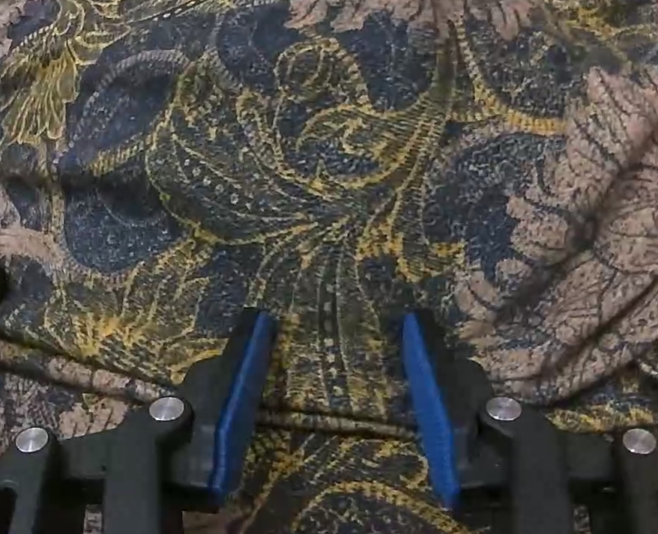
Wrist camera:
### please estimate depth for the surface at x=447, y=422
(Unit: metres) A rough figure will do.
0.08 m

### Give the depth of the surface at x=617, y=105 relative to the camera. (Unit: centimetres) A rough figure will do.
11 cm

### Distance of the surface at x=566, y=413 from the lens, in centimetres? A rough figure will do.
10 cm

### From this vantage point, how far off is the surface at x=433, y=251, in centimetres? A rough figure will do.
12 cm

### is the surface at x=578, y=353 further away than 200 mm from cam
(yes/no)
No

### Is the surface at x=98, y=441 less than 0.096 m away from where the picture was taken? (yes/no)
Yes

